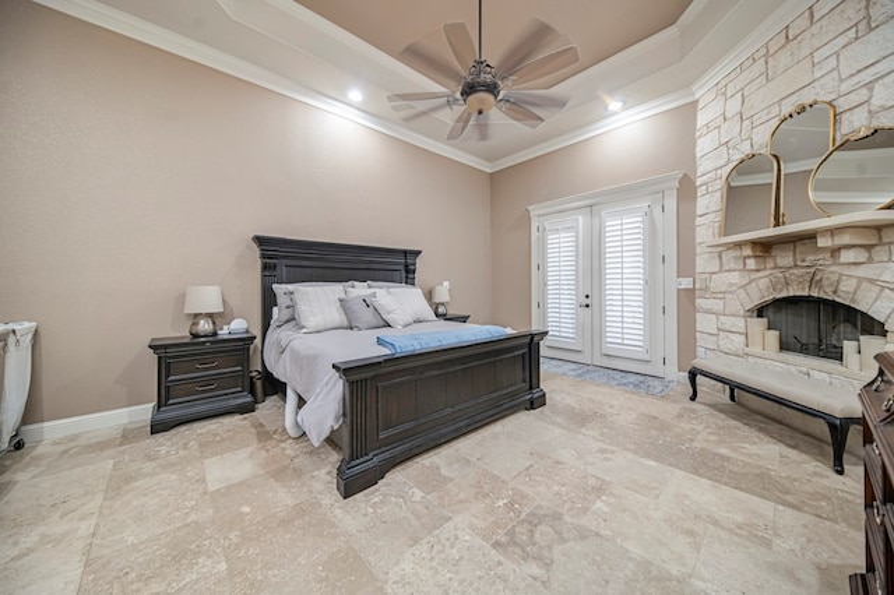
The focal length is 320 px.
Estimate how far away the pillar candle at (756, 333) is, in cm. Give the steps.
Endpoints: (756, 316), (756, 350)
Actual size ≈ 31.0 cm
Size in the image = 350 - 316 = 34 px
Distance = focal length * actual size / size in the image = 320 * 31.0 / 34 = 291.8 cm
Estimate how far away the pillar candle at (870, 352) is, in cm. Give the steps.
Endpoints: (871, 335), (871, 373)
Actual size ≈ 27.0 cm
Size in the image = 373 - 335 = 38 px
Distance = focal length * actual size / size in the image = 320 * 27.0 / 38 = 227.4 cm
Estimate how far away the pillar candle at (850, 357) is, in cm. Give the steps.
Endpoints: (851, 340), (851, 370)
Actual size ≈ 21.9 cm
Size in the image = 370 - 340 = 30 px
Distance = focal length * actual size / size in the image = 320 * 21.9 / 30 = 233.6 cm
